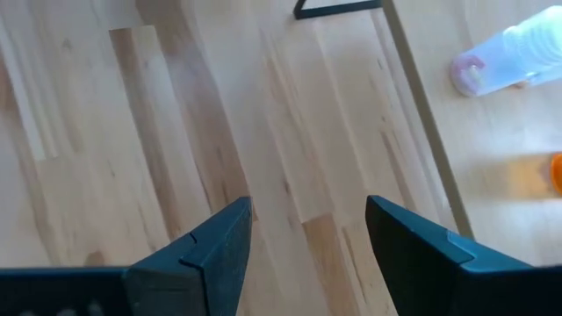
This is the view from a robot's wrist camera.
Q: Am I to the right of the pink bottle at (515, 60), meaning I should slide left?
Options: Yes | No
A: No
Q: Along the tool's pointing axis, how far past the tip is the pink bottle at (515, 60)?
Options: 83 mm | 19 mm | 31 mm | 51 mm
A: 83 mm
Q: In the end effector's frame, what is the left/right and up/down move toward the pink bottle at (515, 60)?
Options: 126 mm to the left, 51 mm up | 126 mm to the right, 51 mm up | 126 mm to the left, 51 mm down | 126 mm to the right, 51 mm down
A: 126 mm to the right, 51 mm up
